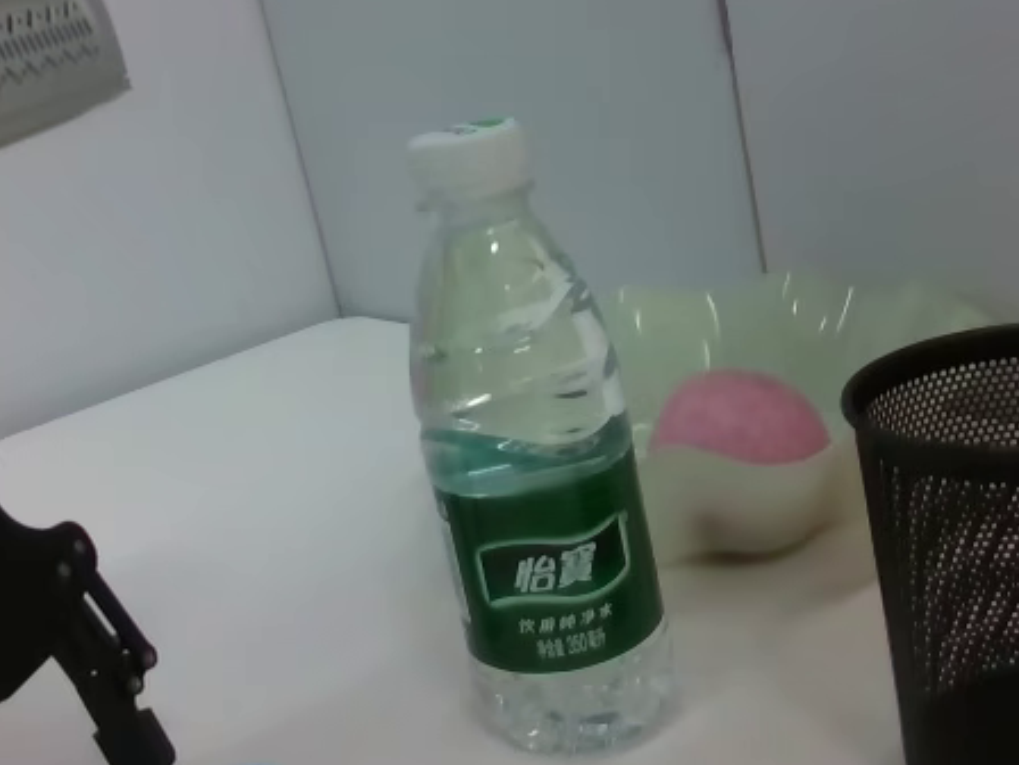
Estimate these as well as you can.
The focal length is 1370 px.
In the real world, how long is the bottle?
~7.0 in.
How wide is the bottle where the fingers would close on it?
~2.2 in.
